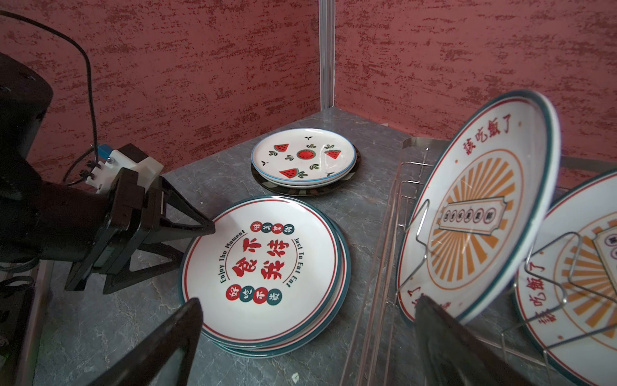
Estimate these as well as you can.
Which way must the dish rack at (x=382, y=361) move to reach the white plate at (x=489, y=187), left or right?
right

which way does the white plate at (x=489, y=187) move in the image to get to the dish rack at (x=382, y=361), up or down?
down

